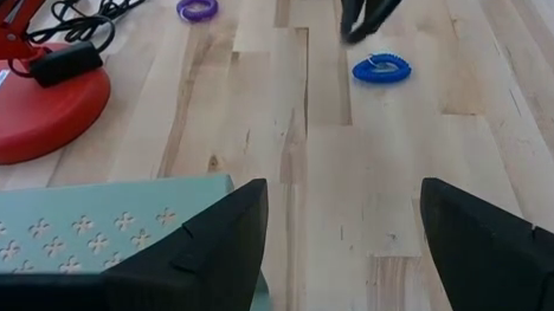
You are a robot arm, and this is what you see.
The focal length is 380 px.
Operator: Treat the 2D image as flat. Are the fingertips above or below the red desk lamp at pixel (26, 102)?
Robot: below
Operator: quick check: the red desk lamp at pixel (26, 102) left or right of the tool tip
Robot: left
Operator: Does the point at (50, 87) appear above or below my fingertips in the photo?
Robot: above
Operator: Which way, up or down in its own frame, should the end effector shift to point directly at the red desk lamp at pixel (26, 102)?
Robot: down
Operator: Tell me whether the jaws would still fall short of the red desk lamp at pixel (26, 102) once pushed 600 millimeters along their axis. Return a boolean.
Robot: false
